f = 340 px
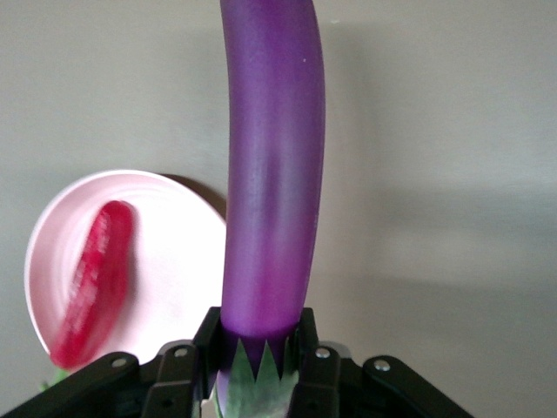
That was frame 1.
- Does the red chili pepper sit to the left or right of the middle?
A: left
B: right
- A
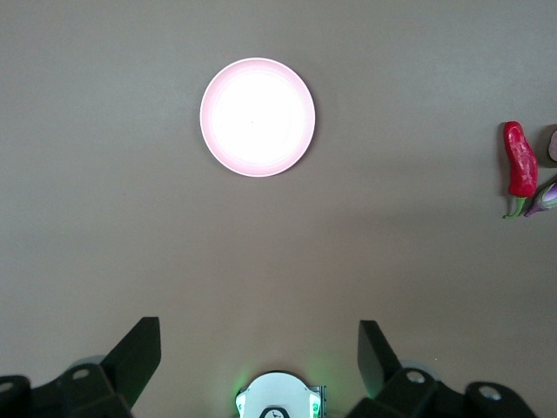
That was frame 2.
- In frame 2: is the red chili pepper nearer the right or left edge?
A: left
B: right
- B
